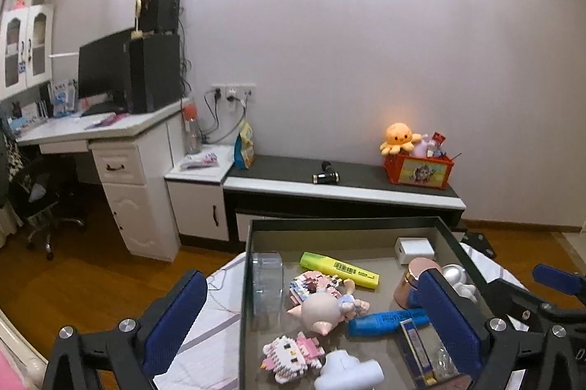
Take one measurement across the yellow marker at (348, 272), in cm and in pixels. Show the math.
Physical size ≈ 10.3 cm
Endpoints: (300, 257), (378, 282)
Apparent size = √((378 − 300)² + (282 − 257)²) = 82 px
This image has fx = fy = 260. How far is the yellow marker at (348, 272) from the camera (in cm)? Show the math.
Distance from the camera = focal length × physical size / apparent size = 260 × 10.3 / 82 = 32.7 cm
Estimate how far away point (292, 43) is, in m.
1.076
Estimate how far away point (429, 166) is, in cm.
115.0
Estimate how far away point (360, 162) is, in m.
1.394
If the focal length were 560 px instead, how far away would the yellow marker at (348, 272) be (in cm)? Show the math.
Distance from the camera = focal length × physical size / apparent size = 560 × 10.3 / 82 = 70.3 cm
